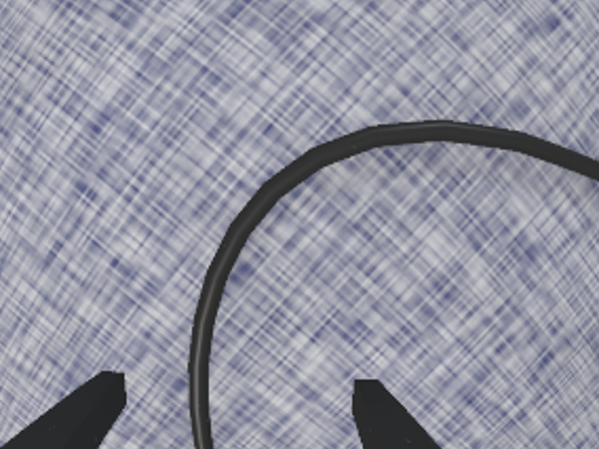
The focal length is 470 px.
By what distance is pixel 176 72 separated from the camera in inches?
5.24

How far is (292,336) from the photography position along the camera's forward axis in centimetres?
14.3

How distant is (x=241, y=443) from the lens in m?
0.147

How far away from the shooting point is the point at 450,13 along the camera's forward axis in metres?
0.133

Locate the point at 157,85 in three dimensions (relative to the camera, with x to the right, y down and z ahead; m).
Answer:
(-0.041, -0.043, 0.133)

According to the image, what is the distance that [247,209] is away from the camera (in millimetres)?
132

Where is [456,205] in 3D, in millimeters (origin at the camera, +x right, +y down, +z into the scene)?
(48, -7, 140)

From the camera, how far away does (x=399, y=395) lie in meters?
0.146

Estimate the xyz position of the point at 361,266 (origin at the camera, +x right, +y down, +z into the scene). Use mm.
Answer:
(19, 13, 141)

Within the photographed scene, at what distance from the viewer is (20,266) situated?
138mm

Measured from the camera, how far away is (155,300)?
140 mm

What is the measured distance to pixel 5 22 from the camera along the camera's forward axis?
0.129 m
